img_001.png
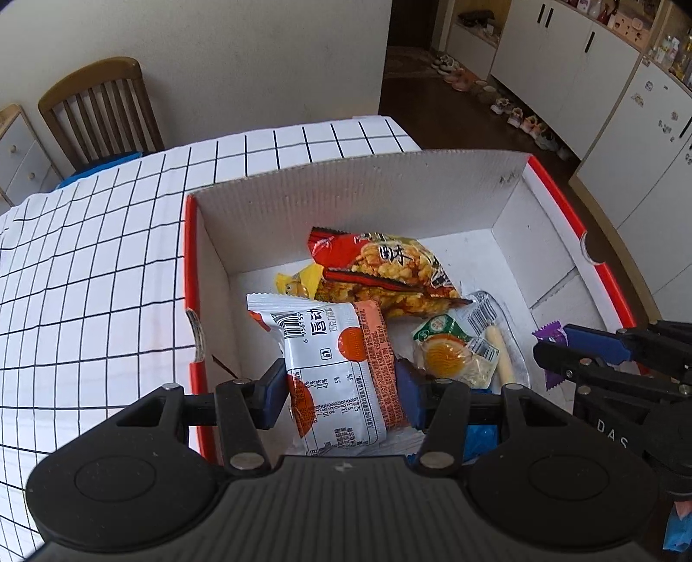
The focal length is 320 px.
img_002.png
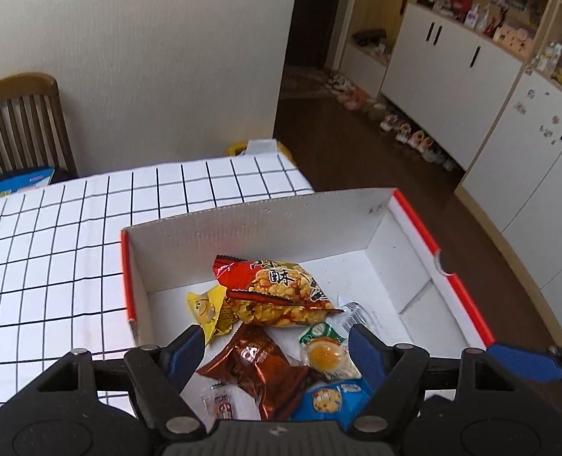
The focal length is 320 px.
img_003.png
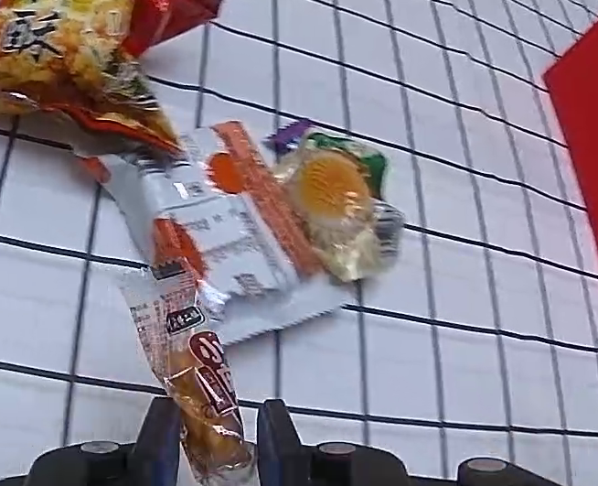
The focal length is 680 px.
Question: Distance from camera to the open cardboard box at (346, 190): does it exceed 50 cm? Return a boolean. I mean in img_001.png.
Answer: False

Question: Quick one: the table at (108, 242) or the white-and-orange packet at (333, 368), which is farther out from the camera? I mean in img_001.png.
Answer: The table

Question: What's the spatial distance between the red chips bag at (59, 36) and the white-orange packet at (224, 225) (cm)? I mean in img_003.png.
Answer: 8.9 cm

